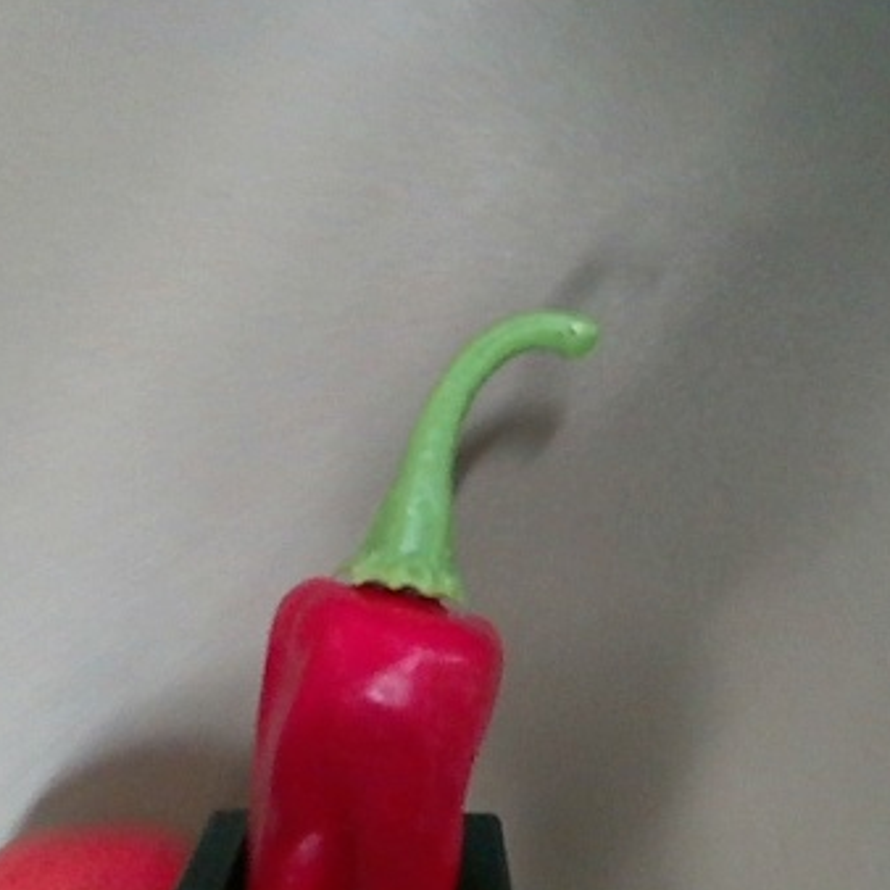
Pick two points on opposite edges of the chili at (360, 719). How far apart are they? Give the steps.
Physical span ≈ 3.1 cm
Endpoints: (262, 699), (481, 744)
Span in the image = √((481 − 262)² + (744 − 699)²) = 224 px
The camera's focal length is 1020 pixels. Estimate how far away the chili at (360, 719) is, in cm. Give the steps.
Distance = focal length × physical span ÷ span in the image = 1020 × 3.1 ÷ 224 = 14.1 cm
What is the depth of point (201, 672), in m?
0.203
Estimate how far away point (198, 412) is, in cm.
19.8
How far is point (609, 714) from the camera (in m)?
0.201
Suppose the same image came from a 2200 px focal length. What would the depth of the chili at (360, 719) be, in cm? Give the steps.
Distance = focal length × physical span ÷ span in the image = 2200 × 3.1 ÷ 224 = 30.4 cm
